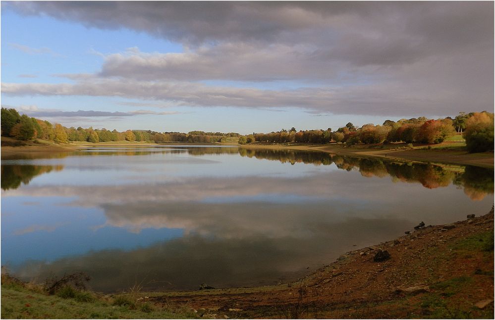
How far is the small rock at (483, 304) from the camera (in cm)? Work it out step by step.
Endpoints: (475, 307), (493, 300)
Actual span ≈ 39.5 cm
Span in the image = √((493 - 475)² + (307 - 300)²) = 19 px
Focal length ≈ 300 px
Distance from the camera = focal length · actual span / span in the image = 300 · 39.5 / 19 = 623.7 cm
